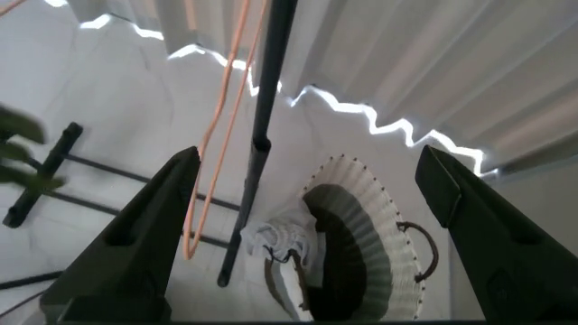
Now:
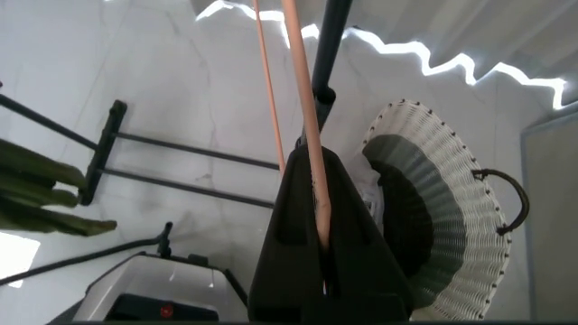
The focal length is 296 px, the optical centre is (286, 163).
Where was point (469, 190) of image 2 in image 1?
[394, 240]
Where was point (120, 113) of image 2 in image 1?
[74, 135]
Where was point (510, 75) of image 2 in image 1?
[441, 142]
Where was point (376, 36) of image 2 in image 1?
[331, 95]
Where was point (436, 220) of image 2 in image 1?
[370, 268]
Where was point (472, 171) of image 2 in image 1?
[397, 223]
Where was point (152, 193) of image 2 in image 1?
[91, 220]
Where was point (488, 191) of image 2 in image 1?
[408, 242]
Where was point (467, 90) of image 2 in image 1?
[406, 151]
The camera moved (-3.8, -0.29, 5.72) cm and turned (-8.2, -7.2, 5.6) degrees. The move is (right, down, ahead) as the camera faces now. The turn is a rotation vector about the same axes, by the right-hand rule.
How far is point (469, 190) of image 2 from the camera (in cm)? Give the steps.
In image 1: (394, 240)
Lens distortion: small
With the camera's turn undone = (394, 240) rotated by (8.2, 7.2, -5.6) degrees = (440, 186)
Parallax in x = 440 - 469 = -29 px
Pixels from centre = 440 - 286 = 154 px
Depth = (focal length × move right - pixels from centre × move ahead) / parallax = (296 × (-3.8) - 154 × 5.72) / (-29) = (-1124.8 - 880.88) / (-29) = -2005.68 / (-29) = 69.2 cm
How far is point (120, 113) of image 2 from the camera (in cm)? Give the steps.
In image 1: (74, 135)
Lens distortion: small
With the camera's turn undone = (74, 135) rotated by (8.2, 7.2, -5.6) degrees = (119, 113)
Parallax in x = 119 - 120 = -1 px, too small to triangulate
Depth ≈ 111.4 cm
